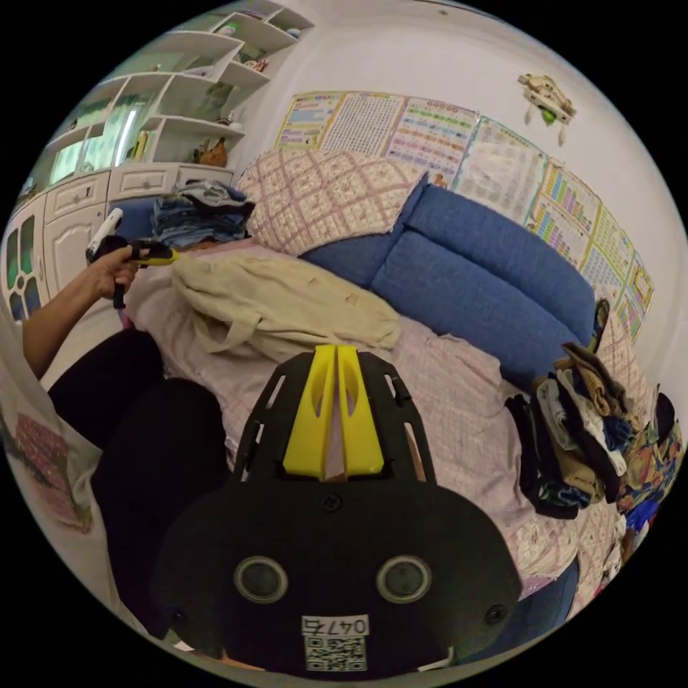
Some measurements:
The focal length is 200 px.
Along the viewing direction, how far away is the surface at (482, 347)? 75.1 cm from the camera.
which of the surface at (431, 309) and the surface at (206, 340) does the camera see from farther away The farther one is the surface at (431, 309).
what depth is the surface at (264, 197) at About 94.1 cm from the camera.
How far off is the surface at (422, 211) from whoever took this picture? About 79.9 cm.
